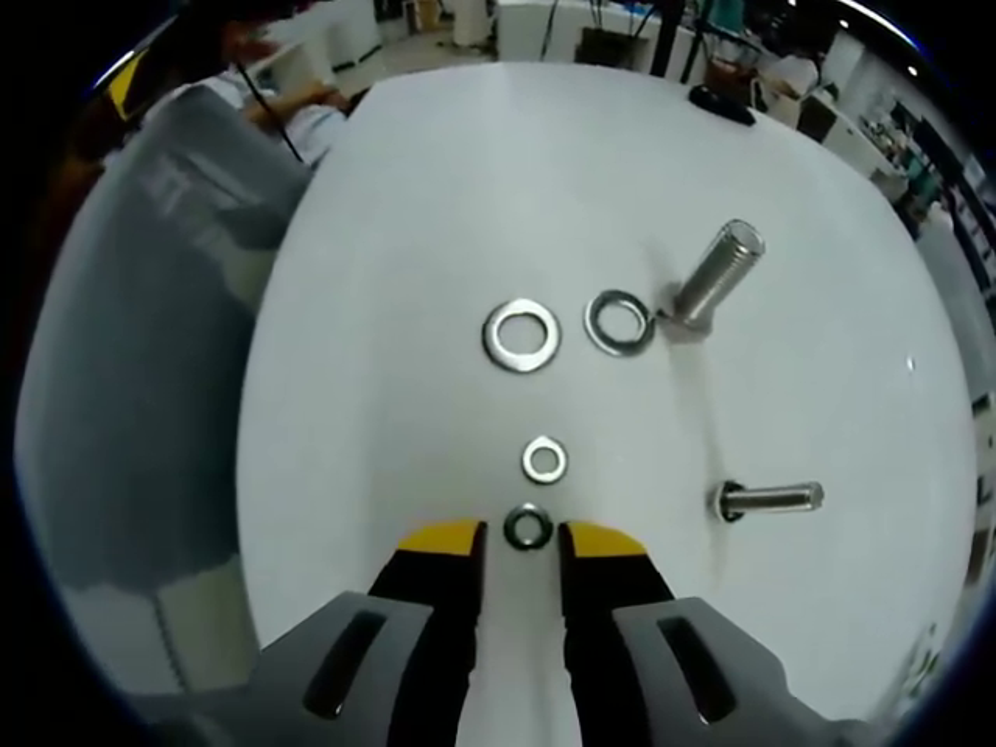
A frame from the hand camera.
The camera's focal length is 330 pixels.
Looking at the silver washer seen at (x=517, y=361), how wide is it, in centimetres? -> 3.4
